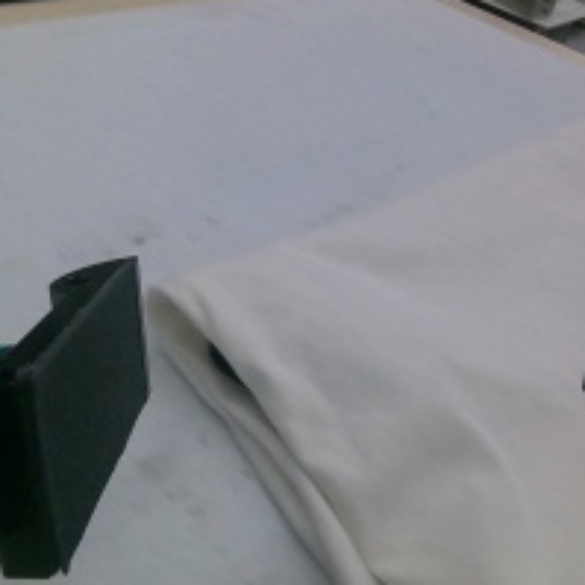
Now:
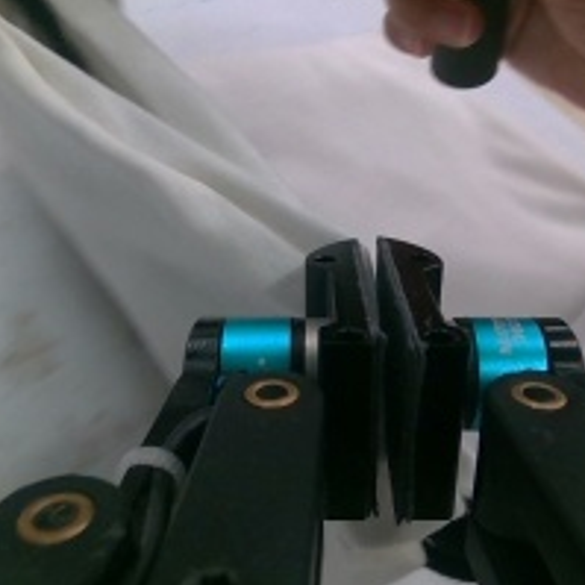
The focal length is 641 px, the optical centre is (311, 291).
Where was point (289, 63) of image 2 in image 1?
[521, 157]
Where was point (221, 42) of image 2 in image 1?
[460, 150]
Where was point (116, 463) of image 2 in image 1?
hidden
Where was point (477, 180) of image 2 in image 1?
out of view
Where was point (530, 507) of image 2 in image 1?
on the gripper
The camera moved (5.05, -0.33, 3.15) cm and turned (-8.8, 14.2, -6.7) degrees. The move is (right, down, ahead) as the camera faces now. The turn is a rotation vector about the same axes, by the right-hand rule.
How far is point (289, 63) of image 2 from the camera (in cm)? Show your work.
Same point in image 1: (521, 157)
Lens distortion: small
Corrected for the turn = (521, 157) rotated by (8.8, -14.2, 6.7) degrees = (380, 76)
Disparity in x = 380 - 289 = 91 px
Pixels from centre = 380 - 311 = 69 px
Depth = (focal length * move right - pixels from centre * move ahead) / disparity = (641 * 5.05 - 69 * 3.15) / 91 = (3237.05 - 217.35) / 91 = 3019.7 / 91 = 33.2 cm
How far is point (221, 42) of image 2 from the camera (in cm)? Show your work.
Same point in image 1: (460, 150)
Lens distortion: small
Corrected for the turn = (460, 150) rotated by (8.8, -14.2, 6.7) degrees = (323, 58)
Disparity in x = 323 - 221 = 102 px
Pixels from centre = 323 - 311 = 12 px
Depth = (focal length * move right - pixels from centre * move ahead) / disparity = (641 * 5.05 - 12 * 3.15) / 102 = (3237.05 - 37.8) / 102 = 3199.25 / 102 = 31.4 cm
